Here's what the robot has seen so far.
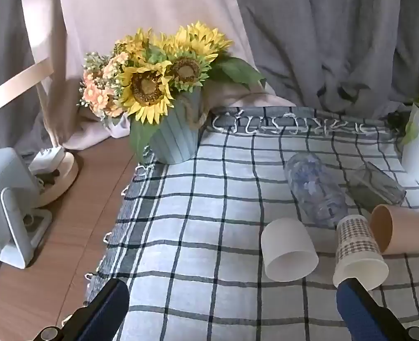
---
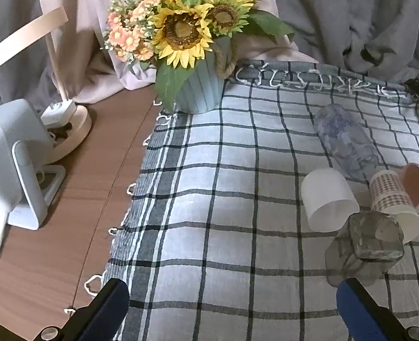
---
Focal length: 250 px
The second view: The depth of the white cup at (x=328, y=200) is 26.5 centimeters.
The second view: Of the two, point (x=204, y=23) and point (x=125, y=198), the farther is point (x=125, y=198).
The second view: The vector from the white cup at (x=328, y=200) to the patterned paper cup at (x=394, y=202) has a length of 9.4 centimeters.
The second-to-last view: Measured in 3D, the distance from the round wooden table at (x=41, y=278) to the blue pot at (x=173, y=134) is 36.4 centimeters.
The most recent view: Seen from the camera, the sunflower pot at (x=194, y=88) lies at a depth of 45.6 centimeters.
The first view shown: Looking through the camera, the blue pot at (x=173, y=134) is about 47.8 centimeters away.
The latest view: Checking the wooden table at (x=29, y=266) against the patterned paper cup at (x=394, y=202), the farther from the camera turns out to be the wooden table.
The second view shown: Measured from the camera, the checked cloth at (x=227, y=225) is 32.9 centimeters away.
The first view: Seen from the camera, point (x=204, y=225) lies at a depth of 39.2 centimeters.
